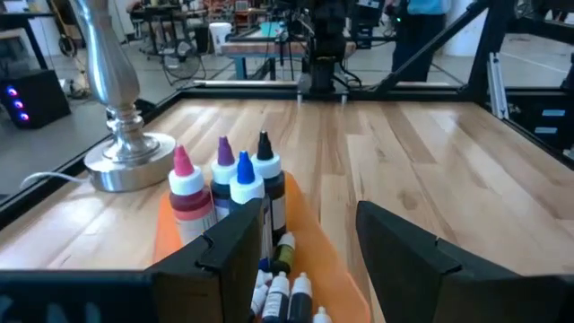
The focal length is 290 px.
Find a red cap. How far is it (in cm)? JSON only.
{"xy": [182, 161], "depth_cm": 24.3}
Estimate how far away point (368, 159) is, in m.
0.466
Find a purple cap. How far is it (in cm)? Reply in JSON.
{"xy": [226, 160], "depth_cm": 25.9}
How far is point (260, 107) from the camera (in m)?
0.706
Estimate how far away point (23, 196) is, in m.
0.365
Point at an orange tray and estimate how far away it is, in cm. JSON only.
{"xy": [337, 295], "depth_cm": 24.4}
